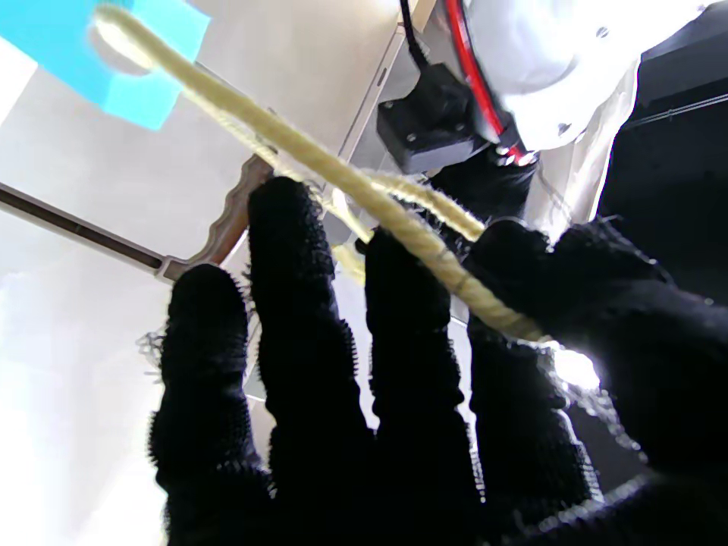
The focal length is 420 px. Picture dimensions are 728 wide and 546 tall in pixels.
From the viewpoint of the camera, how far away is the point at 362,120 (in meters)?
0.55

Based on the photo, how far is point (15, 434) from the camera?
39.9 centimetres

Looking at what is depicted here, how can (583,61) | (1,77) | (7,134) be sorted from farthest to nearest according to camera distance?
(7,134), (1,77), (583,61)

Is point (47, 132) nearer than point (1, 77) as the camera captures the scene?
No

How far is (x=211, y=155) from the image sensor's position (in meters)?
0.46

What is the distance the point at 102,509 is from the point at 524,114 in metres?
0.53

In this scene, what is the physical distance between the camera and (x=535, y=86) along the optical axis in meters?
0.18

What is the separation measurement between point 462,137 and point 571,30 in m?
0.07

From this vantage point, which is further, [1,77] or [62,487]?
[62,487]

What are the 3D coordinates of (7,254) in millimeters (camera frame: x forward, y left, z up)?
(393, 326, 17)

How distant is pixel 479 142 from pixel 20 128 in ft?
1.34

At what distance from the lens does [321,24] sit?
521mm

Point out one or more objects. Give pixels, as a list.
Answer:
- tag (82, 45)
- cord (436, 258)

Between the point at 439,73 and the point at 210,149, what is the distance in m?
0.33

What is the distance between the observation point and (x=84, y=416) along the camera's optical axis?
43.1cm

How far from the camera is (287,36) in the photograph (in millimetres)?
498

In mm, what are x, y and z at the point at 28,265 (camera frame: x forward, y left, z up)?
(400, 312, 7)

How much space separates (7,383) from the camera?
0.40m
